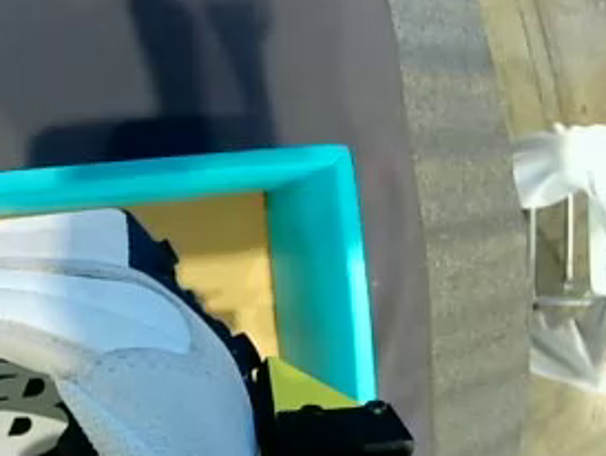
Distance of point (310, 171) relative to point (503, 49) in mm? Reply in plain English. That's roughly 1447 millimetres.
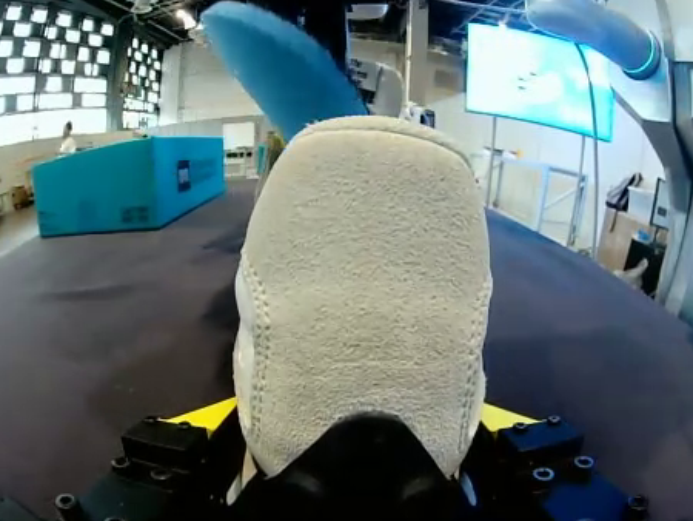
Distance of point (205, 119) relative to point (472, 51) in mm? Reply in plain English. That's roughly 5757 millimetres.
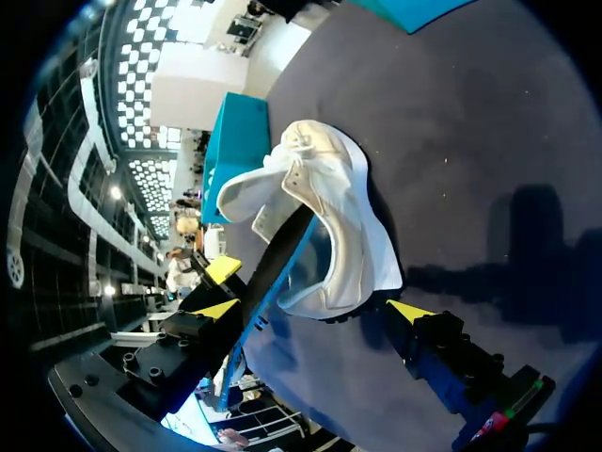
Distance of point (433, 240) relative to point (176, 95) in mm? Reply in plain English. That's roughly 6083 millimetres.
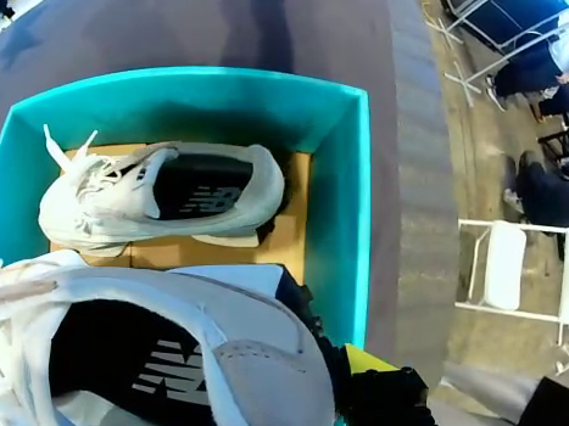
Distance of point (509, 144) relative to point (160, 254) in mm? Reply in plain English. That's roughly 2429 millimetres.
